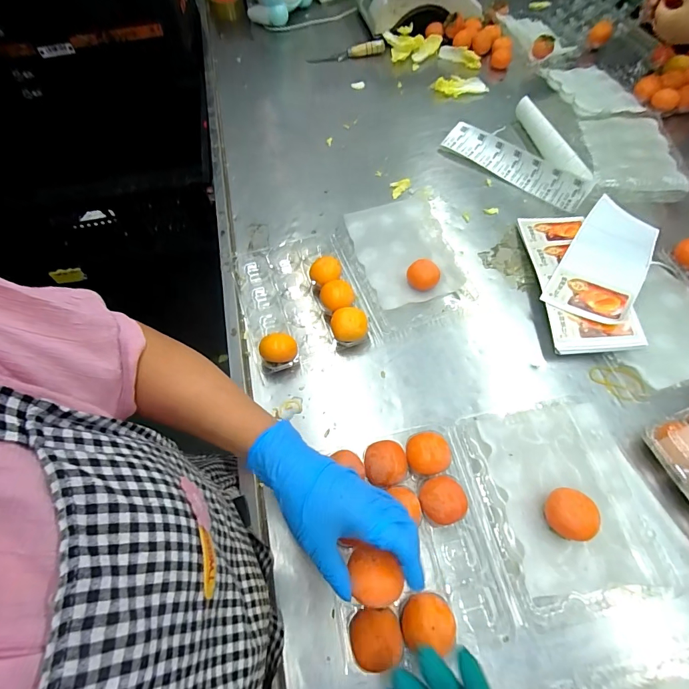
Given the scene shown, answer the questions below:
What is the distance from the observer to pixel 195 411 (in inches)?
13.79

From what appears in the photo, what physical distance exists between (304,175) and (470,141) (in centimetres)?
33.7

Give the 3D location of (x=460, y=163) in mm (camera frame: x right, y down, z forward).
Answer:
(232, -363, 753)

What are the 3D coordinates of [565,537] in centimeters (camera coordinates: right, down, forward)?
(24.0, 21.0, 40.8)

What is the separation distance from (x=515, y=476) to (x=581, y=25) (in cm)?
118.4

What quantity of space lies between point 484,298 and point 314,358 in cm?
28.1

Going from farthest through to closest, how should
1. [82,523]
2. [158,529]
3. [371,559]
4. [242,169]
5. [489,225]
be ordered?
[242,169]
[489,225]
[371,559]
[158,529]
[82,523]

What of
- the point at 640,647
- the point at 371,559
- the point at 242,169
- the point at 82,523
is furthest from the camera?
the point at 242,169

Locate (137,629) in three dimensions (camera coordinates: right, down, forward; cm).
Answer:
(-9.7, 13.3, 17.6)

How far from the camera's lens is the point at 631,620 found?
1.261 ft

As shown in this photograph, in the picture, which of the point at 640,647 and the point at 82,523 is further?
the point at 640,647

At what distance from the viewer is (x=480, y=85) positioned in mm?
866

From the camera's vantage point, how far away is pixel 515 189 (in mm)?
707

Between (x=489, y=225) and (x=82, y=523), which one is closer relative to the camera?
(x=82, y=523)

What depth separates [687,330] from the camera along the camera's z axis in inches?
20.81

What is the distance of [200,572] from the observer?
227mm

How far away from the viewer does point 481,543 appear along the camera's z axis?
0.418 meters

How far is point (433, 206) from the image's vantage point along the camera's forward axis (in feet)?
2.263

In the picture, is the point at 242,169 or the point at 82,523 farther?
the point at 242,169

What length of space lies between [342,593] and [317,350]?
12.53 inches

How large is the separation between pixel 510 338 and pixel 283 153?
0.594 metres

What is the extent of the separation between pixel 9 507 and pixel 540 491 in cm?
48.3

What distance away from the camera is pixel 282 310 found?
0.588 meters
